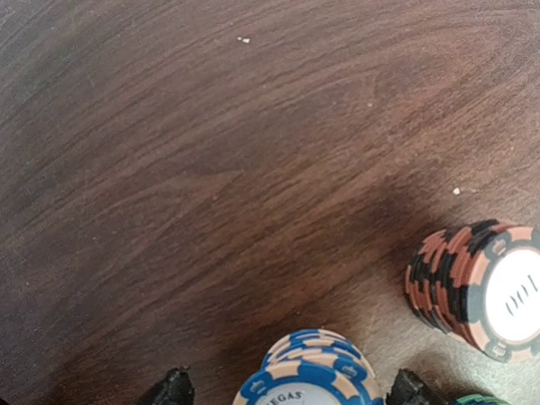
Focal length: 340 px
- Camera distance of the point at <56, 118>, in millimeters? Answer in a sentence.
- It's about 141 mm away.
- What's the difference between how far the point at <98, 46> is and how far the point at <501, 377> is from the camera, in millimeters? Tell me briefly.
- 41 mm behind.
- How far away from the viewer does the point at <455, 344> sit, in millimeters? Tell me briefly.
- About 110 mm from the camera.
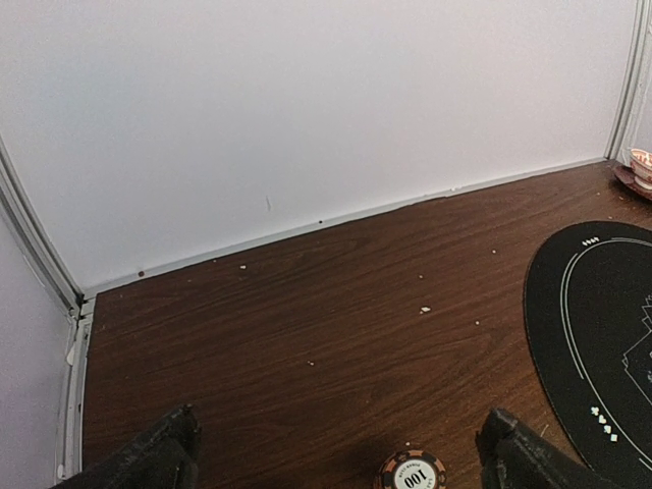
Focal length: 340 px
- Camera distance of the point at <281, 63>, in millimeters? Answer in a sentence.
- It's about 334 mm away.
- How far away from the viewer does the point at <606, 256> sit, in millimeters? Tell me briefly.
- About 378 mm from the camera.
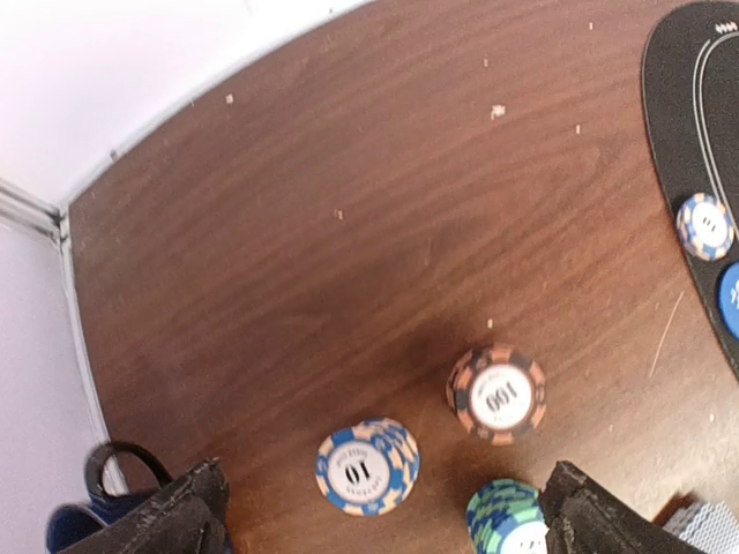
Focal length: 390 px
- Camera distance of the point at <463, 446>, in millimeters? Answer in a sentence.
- It's about 190 mm away.
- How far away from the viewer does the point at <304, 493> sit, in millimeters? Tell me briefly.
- About 198 mm from the camera.
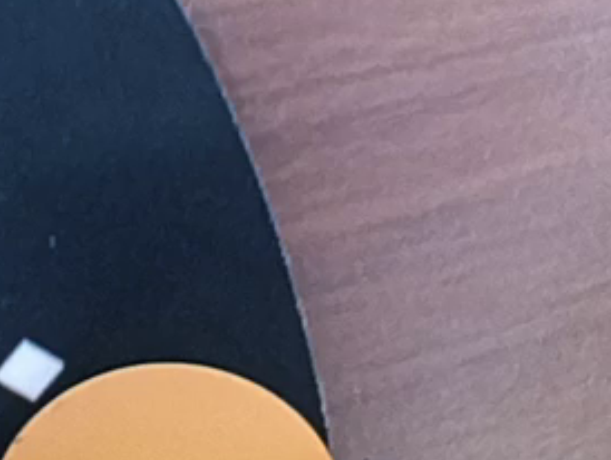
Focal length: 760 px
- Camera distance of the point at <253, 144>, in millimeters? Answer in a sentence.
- It's about 114 mm away.
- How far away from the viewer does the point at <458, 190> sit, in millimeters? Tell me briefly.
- About 122 mm from the camera.
